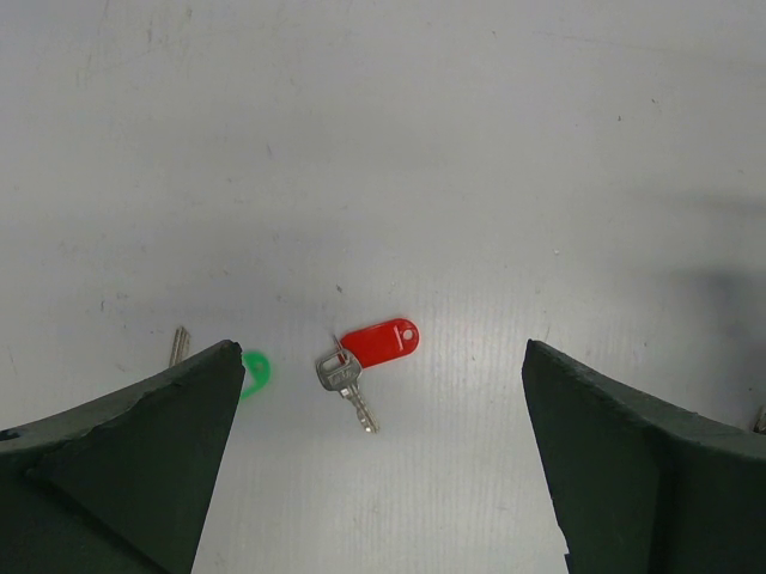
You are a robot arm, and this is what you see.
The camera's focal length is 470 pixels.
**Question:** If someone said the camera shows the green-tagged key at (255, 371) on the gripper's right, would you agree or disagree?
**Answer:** disagree

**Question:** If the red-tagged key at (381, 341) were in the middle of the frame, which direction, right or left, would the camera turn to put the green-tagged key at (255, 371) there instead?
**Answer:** left

